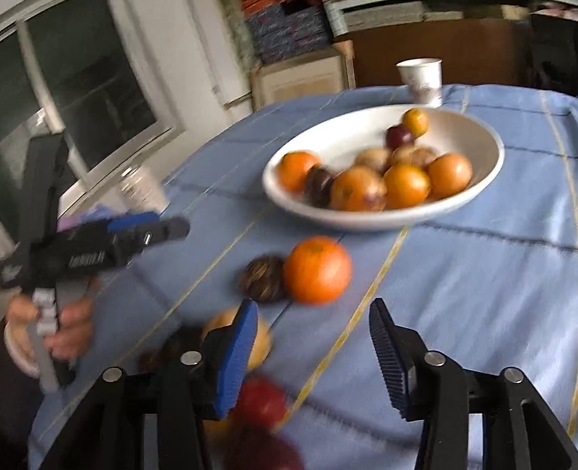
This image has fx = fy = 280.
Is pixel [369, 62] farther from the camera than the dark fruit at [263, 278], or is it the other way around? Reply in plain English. Of pixel [369, 62] and the dark fruit at [263, 278], the one farther from the camera is pixel [369, 62].
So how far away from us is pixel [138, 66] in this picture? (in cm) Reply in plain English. The camera is separated from pixel [138, 66] by 112.3 centimetres.
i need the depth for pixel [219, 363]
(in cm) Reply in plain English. The camera sees pixel [219, 363] at a depth of 7.8 centimetres.
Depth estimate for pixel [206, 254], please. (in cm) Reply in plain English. By my estimate, pixel [206, 254] is 29.3 centimetres from the camera.
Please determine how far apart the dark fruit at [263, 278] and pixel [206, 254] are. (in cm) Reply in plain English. In the real scene, the dark fruit at [263, 278] and pixel [206, 254] are separated by 11.5 centimetres, point to point.
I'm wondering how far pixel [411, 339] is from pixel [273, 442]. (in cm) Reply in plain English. The real-world distance between pixel [273, 442] and pixel [411, 339] is approximately 8.3 centimetres.
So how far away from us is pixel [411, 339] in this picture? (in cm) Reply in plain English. The camera is separated from pixel [411, 339] by 8.6 centimetres.
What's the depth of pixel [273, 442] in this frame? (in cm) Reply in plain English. Pixel [273, 442] appears at a camera distance of 10.6 centimetres.
